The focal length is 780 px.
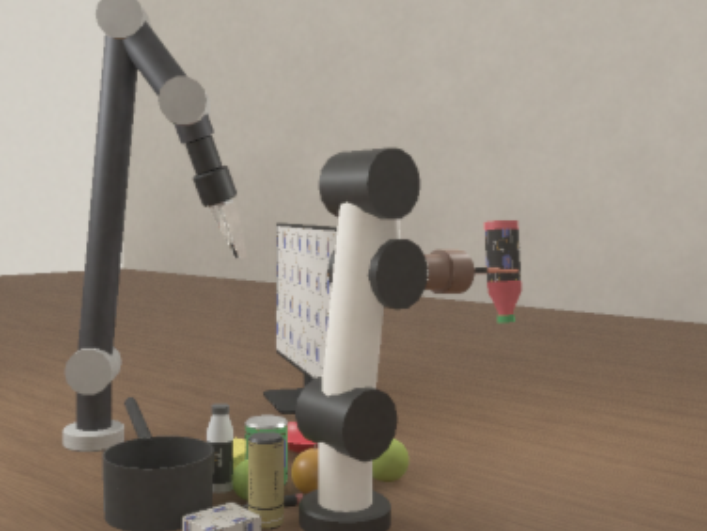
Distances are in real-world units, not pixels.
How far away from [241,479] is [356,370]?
0.287 meters

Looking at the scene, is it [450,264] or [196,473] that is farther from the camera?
[450,264]

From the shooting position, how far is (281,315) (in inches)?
84.80

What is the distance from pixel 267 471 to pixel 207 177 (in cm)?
60.0

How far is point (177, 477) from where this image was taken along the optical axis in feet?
3.773

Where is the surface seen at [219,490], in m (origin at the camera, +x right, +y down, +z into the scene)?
(-0.225, 0.376, 1.313)

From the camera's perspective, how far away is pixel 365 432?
113.4 centimetres

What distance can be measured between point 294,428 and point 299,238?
1.698 ft

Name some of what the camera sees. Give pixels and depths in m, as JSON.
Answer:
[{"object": "bottle", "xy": [502, 260], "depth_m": 1.368}, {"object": "pot", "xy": [155, 490], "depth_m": 1.139}, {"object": "can", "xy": [266, 479], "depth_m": 1.156}, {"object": "box", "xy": [220, 526], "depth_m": 1.108}]

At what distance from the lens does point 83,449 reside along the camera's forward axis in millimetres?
1512

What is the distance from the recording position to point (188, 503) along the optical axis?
116.5cm

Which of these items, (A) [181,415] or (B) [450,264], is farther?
(A) [181,415]

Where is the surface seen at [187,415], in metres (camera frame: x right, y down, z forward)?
(-0.384, 0.345, 1.803)

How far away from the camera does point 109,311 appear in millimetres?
1535

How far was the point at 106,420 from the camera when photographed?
155.2 centimetres

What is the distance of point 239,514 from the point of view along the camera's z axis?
3.775ft

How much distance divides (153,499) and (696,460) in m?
1.029
